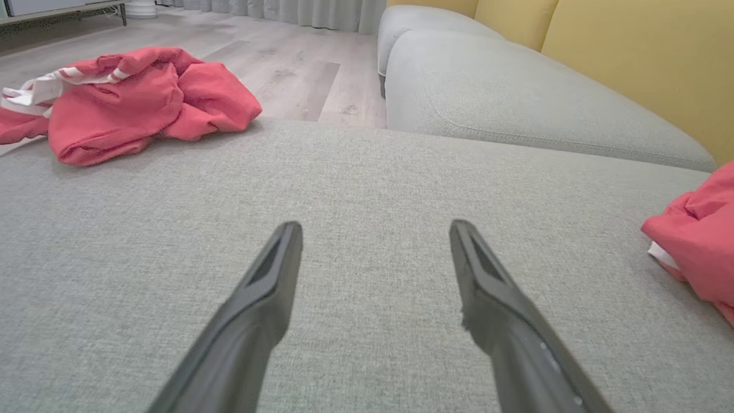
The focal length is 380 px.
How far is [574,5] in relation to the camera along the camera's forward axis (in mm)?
1330

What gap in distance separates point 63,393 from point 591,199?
1.214ft

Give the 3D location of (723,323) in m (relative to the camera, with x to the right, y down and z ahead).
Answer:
(0.214, 0.070, 0.215)

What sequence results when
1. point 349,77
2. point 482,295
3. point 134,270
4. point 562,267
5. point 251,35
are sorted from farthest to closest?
point 251,35, point 349,77, point 562,267, point 134,270, point 482,295

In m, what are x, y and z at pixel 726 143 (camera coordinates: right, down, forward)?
(0.693, -0.121, 0.689)

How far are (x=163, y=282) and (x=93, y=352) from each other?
0.044 metres

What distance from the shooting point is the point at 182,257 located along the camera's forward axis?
0.713 feet

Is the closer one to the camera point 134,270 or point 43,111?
point 134,270

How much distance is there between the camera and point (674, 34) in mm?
852

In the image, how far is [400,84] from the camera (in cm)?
104.4

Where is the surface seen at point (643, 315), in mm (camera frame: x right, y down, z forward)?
(162, 64, 214)

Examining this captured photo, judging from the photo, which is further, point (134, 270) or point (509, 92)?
point (509, 92)

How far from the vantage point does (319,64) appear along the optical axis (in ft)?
7.398

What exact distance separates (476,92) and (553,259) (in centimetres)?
52.9

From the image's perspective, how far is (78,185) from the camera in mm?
274

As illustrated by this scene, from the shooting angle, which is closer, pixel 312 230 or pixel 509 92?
pixel 312 230

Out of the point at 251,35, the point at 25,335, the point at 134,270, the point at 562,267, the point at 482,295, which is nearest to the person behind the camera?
the point at 482,295

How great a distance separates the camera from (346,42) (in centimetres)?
292.8

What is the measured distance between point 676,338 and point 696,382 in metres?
0.027

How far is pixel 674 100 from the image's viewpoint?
824 mm

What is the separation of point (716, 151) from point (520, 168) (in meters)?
0.637

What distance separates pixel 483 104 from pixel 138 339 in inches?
24.86

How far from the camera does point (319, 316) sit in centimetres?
19.4
